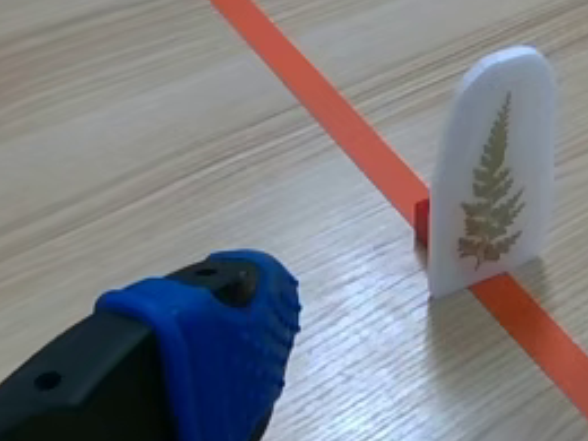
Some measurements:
how much further back is the surface at (231, 26) compared to the surface at (374, 270)
A: 3 cm
B: 6 cm
C: 2 cm
D: 12 cm
-> D
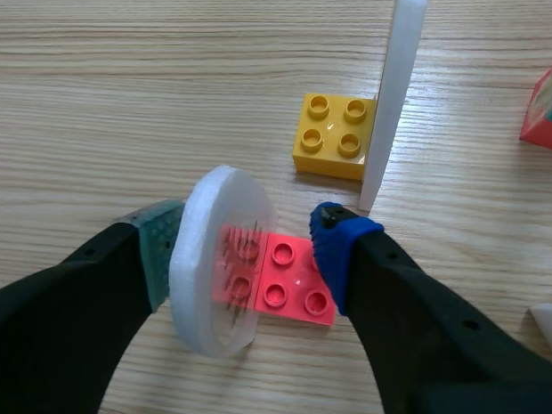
how much further back is the surface at (444, 177) compared to the surface at (293, 297)
Round it.
-> 2 cm.
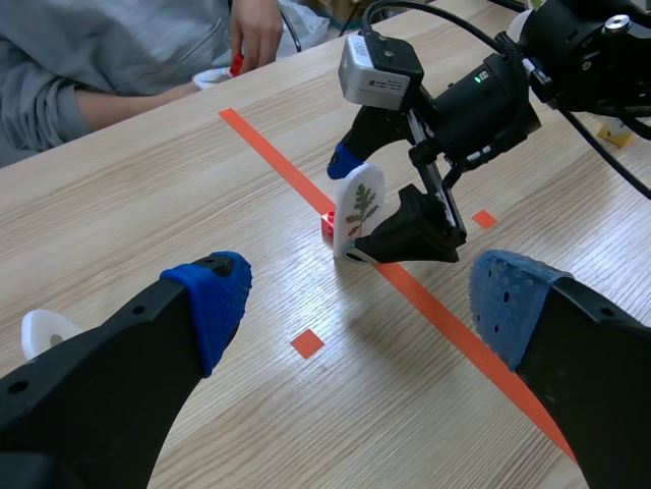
how much further back is the surface at (570, 161) compared to the surface at (626, 370)
A: 73 cm
B: 38 cm
C: 140 cm
D: 20 cm
-> B
